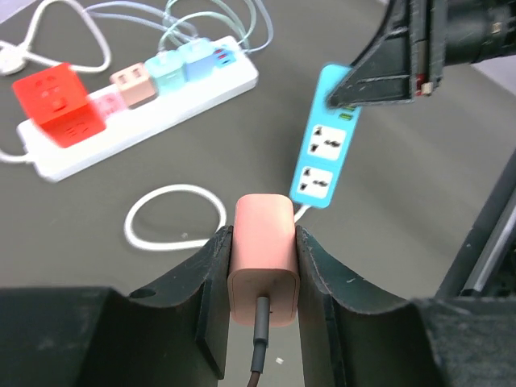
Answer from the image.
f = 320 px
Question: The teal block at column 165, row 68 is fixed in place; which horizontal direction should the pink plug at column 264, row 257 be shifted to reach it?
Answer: Left.

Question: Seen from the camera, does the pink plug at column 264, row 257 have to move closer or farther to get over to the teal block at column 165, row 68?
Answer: Farther.

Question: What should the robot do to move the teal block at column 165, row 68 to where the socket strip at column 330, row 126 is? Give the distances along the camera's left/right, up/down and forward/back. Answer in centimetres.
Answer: Right 18.8 cm, down 7.9 cm, back 4.0 cm.

